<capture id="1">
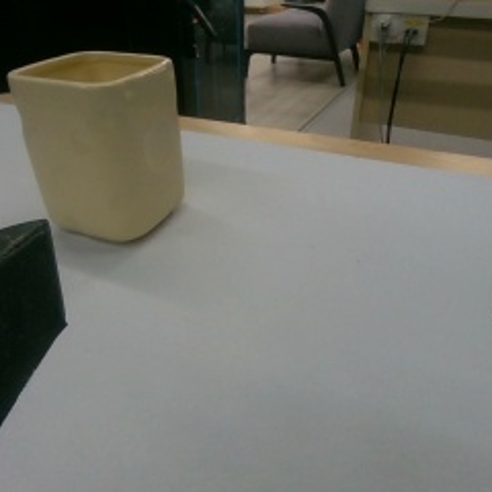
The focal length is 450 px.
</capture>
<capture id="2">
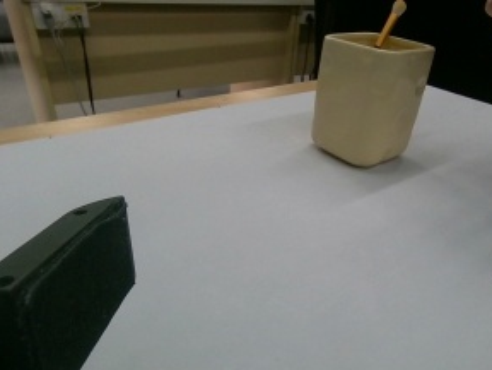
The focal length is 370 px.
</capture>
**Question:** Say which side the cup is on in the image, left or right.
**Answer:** right

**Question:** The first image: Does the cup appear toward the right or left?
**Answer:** left

